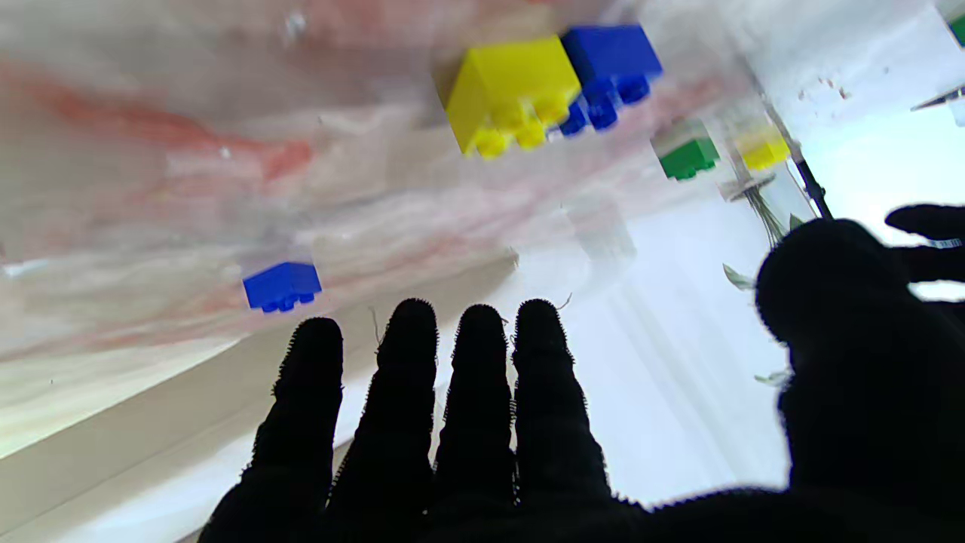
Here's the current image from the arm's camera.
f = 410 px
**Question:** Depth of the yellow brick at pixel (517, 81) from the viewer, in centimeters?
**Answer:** The yellow brick at pixel (517, 81) sits about 12 cm away.

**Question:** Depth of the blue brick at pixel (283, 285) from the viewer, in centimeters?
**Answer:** The blue brick at pixel (283, 285) sits about 25 cm away.

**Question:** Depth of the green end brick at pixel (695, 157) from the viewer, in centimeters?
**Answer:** The green end brick at pixel (695, 157) sits about 33 cm away.

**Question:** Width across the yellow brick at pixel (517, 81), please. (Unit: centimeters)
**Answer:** About 4 cm across.

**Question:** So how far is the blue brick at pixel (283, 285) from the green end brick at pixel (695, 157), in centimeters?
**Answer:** I'd say 32 cm.

